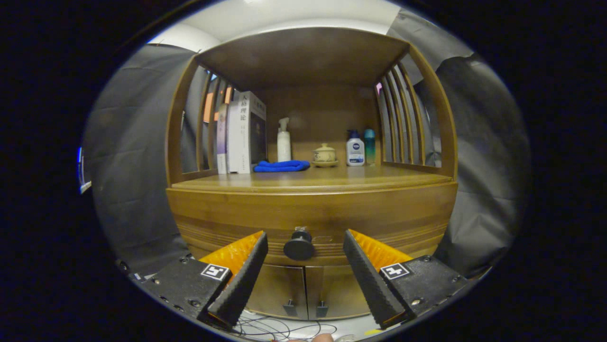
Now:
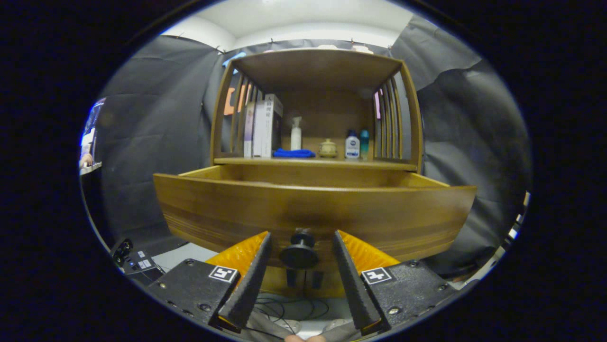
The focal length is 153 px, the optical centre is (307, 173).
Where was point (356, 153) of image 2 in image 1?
[361, 158]
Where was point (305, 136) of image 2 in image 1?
[296, 142]
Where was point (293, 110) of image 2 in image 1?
[279, 111]
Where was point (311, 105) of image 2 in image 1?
[300, 102]
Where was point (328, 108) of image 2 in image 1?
[321, 104]
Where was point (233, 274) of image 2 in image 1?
on the gripper
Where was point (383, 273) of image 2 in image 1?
on the gripper
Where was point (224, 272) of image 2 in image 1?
on the gripper
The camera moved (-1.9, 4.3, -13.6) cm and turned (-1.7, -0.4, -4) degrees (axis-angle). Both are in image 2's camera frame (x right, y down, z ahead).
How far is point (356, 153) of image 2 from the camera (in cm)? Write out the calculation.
Match in image 1: (361, 158)
Lens distortion: small
With the camera's turn undone = (361, 158) rotated by (1.7, 0.4, 4) degrees = (363, 157)
Disparity in x = 363 - 356 = 7 px, too small to triangulate
Depth by eye ~ 62.2 cm
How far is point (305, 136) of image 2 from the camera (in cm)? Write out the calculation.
Match in image 1: (296, 142)
Lens distortion: small
With the camera's turn undone = (296, 142) rotated by (1.7, 0.4, 4) degrees = (299, 137)
Disparity in x = 299 - 305 = -6 px, too small to triangulate
Depth by eye ~ 67.0 cm
